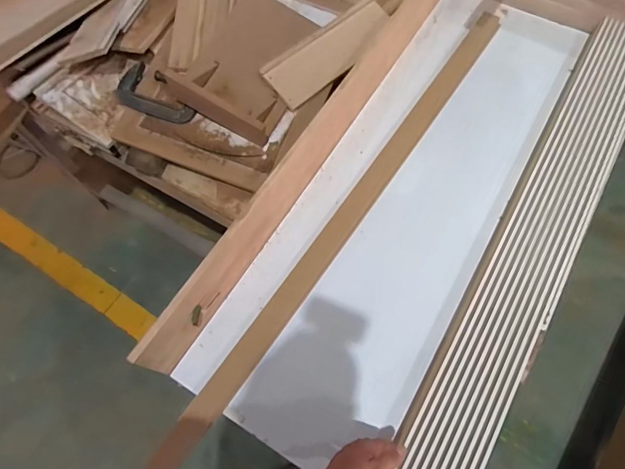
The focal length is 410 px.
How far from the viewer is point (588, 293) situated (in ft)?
5.137

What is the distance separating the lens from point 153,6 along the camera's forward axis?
3.527ft

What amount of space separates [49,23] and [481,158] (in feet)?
3.615

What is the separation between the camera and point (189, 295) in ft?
2.187

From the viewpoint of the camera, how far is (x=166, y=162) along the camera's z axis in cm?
94.0

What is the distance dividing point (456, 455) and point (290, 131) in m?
0.714

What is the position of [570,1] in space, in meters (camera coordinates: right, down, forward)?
(0.666, -0.599, 1.060)

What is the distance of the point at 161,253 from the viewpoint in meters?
1.882

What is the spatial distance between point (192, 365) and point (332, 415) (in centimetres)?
27.2

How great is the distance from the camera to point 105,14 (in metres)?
1.064

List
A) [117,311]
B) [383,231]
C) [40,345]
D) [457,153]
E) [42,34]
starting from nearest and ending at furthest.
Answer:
[383,231] → [457,153] → [42,34] → [117,311] → [40,345]

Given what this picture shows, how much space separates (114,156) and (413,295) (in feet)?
2.499

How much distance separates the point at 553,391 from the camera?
1492mm

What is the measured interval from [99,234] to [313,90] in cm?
156.2

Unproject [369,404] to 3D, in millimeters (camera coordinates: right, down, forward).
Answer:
(101, 303, 712)

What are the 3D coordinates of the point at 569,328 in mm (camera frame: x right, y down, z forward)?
(1001, 368, 1552)

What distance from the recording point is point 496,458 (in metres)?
1.484

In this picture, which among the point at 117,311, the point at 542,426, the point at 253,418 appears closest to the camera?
the point at 253,418

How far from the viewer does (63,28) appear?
3.444 ft

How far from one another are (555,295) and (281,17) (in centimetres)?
87.9

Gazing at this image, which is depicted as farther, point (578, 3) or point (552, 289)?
point (578, 3)

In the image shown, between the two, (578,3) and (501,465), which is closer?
(578,3)
